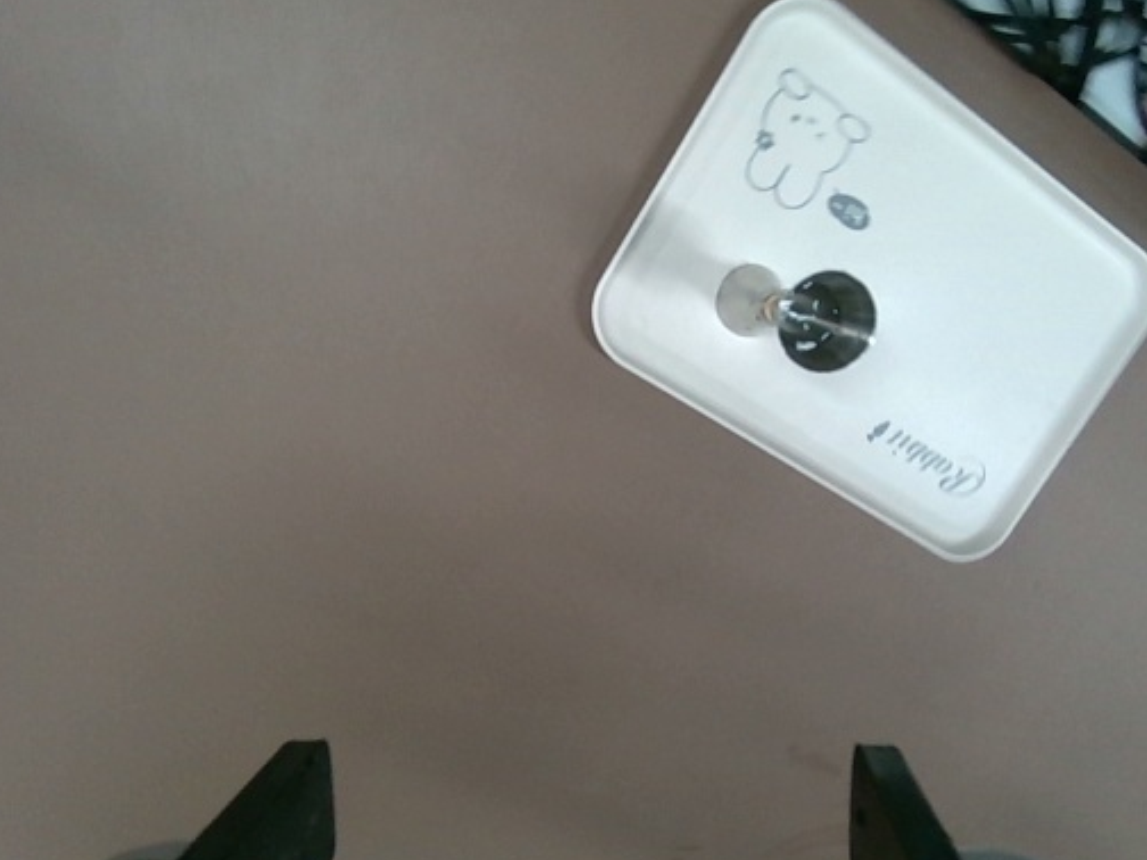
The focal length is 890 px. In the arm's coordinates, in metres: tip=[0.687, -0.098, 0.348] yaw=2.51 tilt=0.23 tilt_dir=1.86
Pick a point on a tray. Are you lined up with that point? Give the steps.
Tray: pixel (941, 274)
Going straight down, the gripper lands at: (512, 437)
Error right in the picture: about 0.255 m
Error up in the picture: about 0.086 m
Picture right, in the arm's axes = (cos(yaw), sin(yaw)) = (cos(2.51), sin(2.51)) = (-0.807, 0.590)
Picture up, in the arm's axes = (-sin(yaw), cos(yaw)) = (-0.590, -0.807)
Move = error right * picture right + error up * picture up = 0.255 * (-0.807, 0.590) + 0.086 * (-0.590, -0.807) = (-0.257, 0.081) m
New position = tip + move = (0.687, -0.098) + (-0.257, 0.081) = (0.430, -0.017) m
Length of the move = sqrt((-0.257)^2 + 0.081^2) = 0.269 m
Lined up (within 0.02 m)? 0.269 >= 0.02, so no
